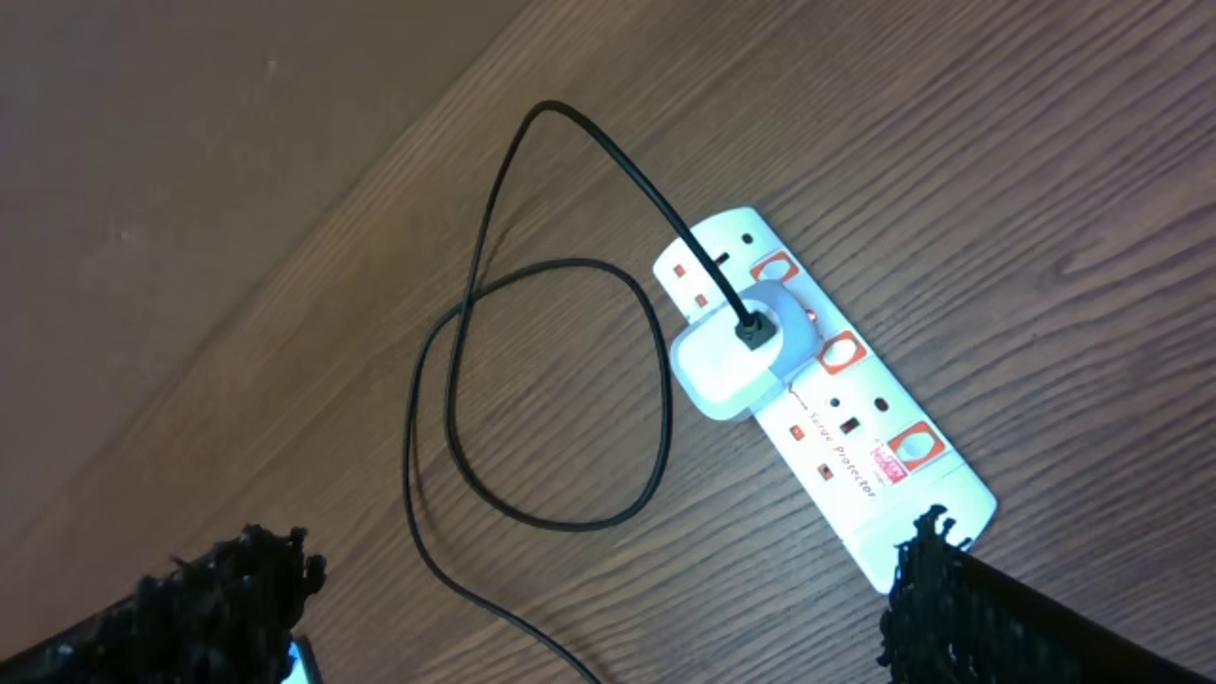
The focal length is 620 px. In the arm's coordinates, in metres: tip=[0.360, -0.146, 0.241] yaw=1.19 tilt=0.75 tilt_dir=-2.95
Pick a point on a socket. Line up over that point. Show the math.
Socket: pixel (833, 396)
Spot straight below the gripper: (818, 493)
Error right in the picture ≈ 0.010 m
Error up in the picture ≈ 0.046 m
Picture right, in the arm's axes = (cos(yaw), sin(yaw)) = (cos(1.19), sin(1.19)) = (0.372, 0.928)
Picture up, in the arm's axes = (-sin(yaw), cos(yaw)) = (-0.928, 0.372)
Move = error right × picture right + error up × picture up = 0.010 × (0.372, 0.928) + 0.046 × (-0.928, 0.372) = (-0.039, 0.026) m
Target = tip + move = (0.360, -0.146) + (-0.039, 0.026) = (0.321, -0.120) m
Distance to move = √((-0.039)² + 0.026²) = 0.047 m
Lined up already (within 0.02 m)? 0.047 ≥ 0.02, so no
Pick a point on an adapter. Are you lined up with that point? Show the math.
Adapter: pixel (732, 365)
Spot straight below the gripper: (818, 493)
Error right in the picture ≈ -0.031 m
Error up in the picture ≈ 0.059 m
Picture right, in the arm's axes = (cos(yaw), sin(yaw)) = (cos(1.19), sin(1.19)) = (0.372, 0.928)
Picture up, in the arm's axes = (-sin(yaw), cos(yaw)) = (-0.928, 0.372)
Move = error right × picture right + error up × picture up = -0.031 × (0.372, 0.928) + 0.059 × (-0.928, 0.372) = (-0.066, -0.007) m
Target = tip + move = (0.360, -0.146) + (-0.066, -0.007) = (0.294, -0.153) m
Distance to move = √((-0.066)² + (-0.007)²) = 0.066 m
Lined up (within 0.02 m)? 0.066 ≥ 0.02, so no
